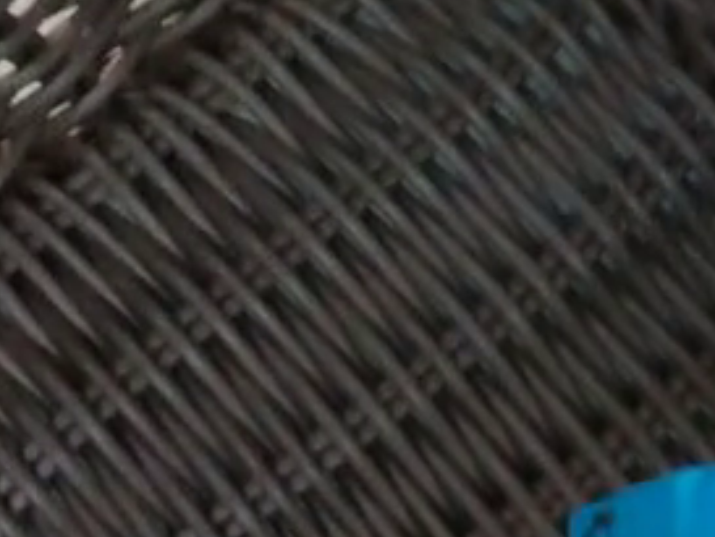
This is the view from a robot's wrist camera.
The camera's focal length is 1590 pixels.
From the viewpoint of this photo, the point at (402, 336) is 21.3 cm away.
The Euclidean distance from the point at (548, 349) to the point at (402, 336) measures 2.0 cm.
As the crow flies, the point at (708, 444) to the point at (708, 339) is 1.4 cm.
